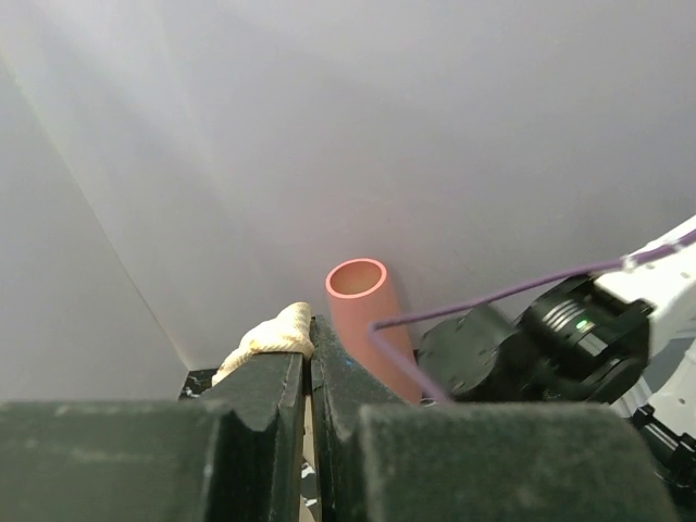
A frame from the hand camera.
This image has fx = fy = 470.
### Estimate how far from the lens point (x=591, y=175) is. Use centimeters. No need to be exact. Reply in plain English.
From where the picture was taken, point (x=591, y=175) is about 68 cm away.

### distance from camera to point (x=619, y=136)? Use centimeters. No need to be exact. Reply in plain English.
The estimated depth of point (x=619, y=136) from the camera is 64 cm.

### What's the range from the camera to point (x=485, y=135)? Use centimeters. No need to be exact. Reply in plain English.
As far as I can tell, point (x=485, y=135) is 65 cm from the camera.

### Point (x=348, y=273) or point (x=568, y=334): which one is nearer the camera? Reply in plain English.
The nearer to the camera, of point (x=348, y=273) and point (x=568, y=334), is point (x=568, y=334).

### what is distance of point (x=501, y=36) to the camera
Use centimeters. No need to be exact. Reply in plain English.
In this image, the depth of point (x=501, y=36) is roughly 57 cm.

